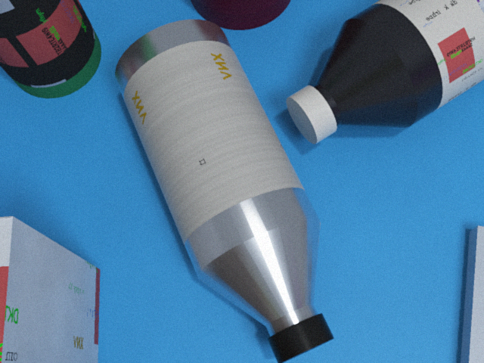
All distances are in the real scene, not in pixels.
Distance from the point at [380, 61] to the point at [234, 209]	0.11 metres
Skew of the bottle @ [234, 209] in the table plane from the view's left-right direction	66°
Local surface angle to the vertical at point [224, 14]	1°
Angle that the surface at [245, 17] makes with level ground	89°
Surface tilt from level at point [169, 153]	41°
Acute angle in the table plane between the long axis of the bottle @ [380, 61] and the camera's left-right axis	33°
